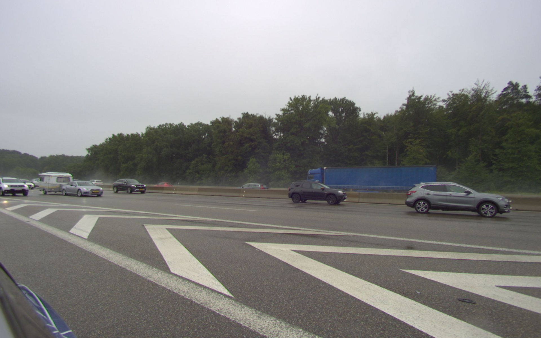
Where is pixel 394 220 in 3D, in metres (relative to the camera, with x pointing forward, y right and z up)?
(10.47, 4.77, -1.92)

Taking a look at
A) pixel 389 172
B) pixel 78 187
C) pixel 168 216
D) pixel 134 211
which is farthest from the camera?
pixel 389 172

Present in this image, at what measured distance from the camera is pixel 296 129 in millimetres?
71744

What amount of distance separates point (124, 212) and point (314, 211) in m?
8.84

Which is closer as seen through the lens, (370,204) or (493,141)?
(370,204)

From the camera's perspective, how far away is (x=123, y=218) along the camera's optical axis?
10473mm

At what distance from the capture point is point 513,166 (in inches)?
2088

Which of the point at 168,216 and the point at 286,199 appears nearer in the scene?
the point at 168,216

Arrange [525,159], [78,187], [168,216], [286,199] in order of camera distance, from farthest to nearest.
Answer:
[525,159], [78,187], [286,199], [168,216]

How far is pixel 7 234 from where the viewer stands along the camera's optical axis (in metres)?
7.17

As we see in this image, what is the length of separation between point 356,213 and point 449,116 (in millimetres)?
79193

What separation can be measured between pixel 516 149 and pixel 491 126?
31.4 metres

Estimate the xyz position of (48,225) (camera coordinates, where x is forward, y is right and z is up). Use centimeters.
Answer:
(849, -657, -169)

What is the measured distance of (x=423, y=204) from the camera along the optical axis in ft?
46.2

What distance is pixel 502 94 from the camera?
72.1 metres

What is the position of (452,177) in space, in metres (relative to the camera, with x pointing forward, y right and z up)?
(31.96, 21.12, -1.00)

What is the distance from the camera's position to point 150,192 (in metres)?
36.3

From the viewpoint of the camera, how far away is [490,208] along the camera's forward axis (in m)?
12.7

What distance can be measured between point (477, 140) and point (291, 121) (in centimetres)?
4579

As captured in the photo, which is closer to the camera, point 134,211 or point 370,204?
point 134,211

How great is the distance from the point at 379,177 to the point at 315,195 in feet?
62.7

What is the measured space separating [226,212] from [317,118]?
5947 cm

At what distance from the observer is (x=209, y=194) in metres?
31.0
